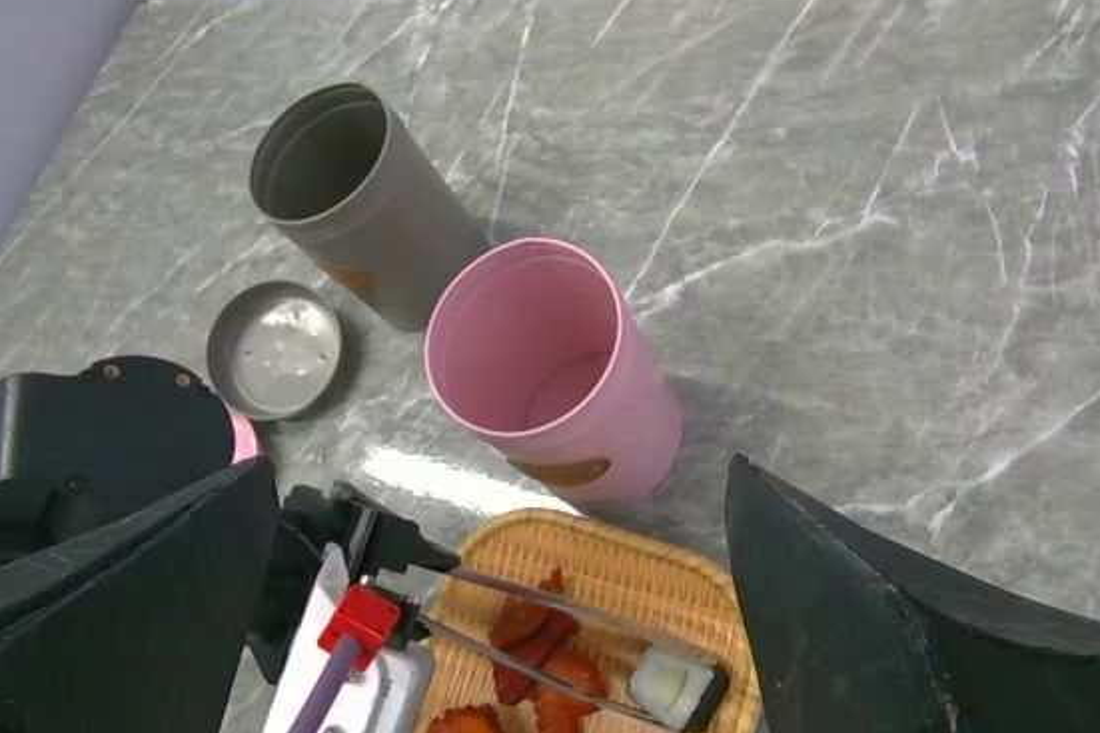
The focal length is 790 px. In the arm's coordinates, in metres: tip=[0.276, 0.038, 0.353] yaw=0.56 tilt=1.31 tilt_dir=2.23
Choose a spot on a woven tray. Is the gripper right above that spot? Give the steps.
Woven tray: pixel (617, 572)
Spot straight below the gripper: (732, 643)
Error right in the image ≈ -0.060 m
Error up in the image ≈ 0.041 m
Image right, in the arm's axes = (cos(yaw), sin(yaw)) = (cos(0.56), sin(0.56)) = (0.847, 0.531)
Image up, in the arm's axes = (-sin(yaw), cos(yaw)) = (-0.531, 0.847)
Move = error right · image right + error up · image up = -0.060 · (0.847, 0.531) + 0.041 · (-0.531, 0.847) = (-0.073, 0.003) m
Goal = tip + move = (0.276, 0.038) + (-0.073, 0.003) = (0.203, 0.041) m
Distance to move = √((-0.073)² + 0.003²) = 0.073 m
Lined up (within 0.02 m)? 0.073 ≥ 0.02, so no
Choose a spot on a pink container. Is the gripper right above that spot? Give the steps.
Pink container: pixel (538, 354)
Spot straight below the gripper: (732, 643)
Error right in the image ≈ -0.098 m
Error up in the image ≈ 0.175 m
Image right, in the arm's axes = (cos(yaw), sin(yaw)) = (cos(0.56), sin(0.56)) = (0.847, 0.531)
Image up, in the arm's axes = (-sin(yaw), cos(yaw)) = (-0.531, 0.847)
Move = error right · image right + error up · image up = -0.098 · (0.847, 0.531) + 0.175 · (-0.531, 0.847) = (-0.176, 0.096) m
Goal = tip + move = (0.276, 0.038) + (-0.176, 0.096) = (0.100, 0.134) m
Distance to move = √((-0.176)² + 0.096²) = 0.200 m
Lined up (within 0.02 m)? 0.200 ≥ 0.02, so no
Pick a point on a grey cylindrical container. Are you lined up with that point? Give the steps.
Grey cylindrical container: pixel (374, 224)
Spot straight below the gripper: (732, 643)
Error right in the image ≈ -0.175 m
Error up in the image ≈ 0.240 m
Image right, in the arm's axes = (cos(yaw), sin(yaw)) = (cos(0.56), sin(0.56)) = (0.847, 0.531)
Image up, in the arm's axes = (-sin(yaw), cos(yaw)) = (-0.531, 0.847)
Move = error right · image right + error up · image up = -0.175 · (0.847, 0.531) + 0.240 · (-0.531, 0.847) = (-0.276, 0.110) m
Goal = tip + move = (0.276, 0.038) + (-0.276, 0.110) = (0.000, 0.148) m
Distance to move = √((-0.276)² + 0.110²) = 0.297 m
Lined up (within 0.02 m)? 0.297 ≥ 0.02, so no
